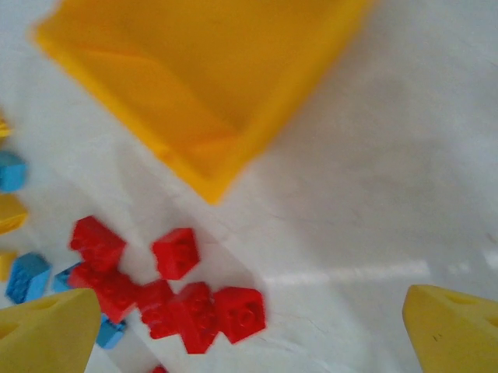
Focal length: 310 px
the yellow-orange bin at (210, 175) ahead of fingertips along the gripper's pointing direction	0.071 m
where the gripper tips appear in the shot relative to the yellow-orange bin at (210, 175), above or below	below
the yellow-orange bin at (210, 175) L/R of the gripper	left
